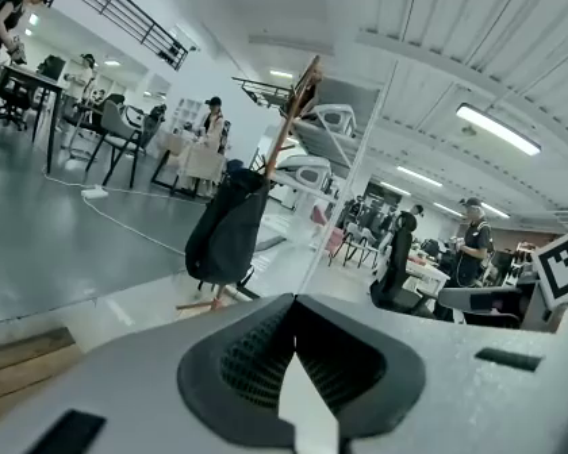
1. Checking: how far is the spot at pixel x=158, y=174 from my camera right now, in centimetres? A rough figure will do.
275 cm.
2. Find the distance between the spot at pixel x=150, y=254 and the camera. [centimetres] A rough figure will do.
113 cm.
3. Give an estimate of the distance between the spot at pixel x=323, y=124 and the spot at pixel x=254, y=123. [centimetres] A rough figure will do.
387 cm.
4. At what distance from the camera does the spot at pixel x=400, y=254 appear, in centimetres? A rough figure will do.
150 cm.
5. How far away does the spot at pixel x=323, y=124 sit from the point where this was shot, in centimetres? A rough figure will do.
123 cm.
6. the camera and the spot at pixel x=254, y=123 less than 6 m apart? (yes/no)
Yes.
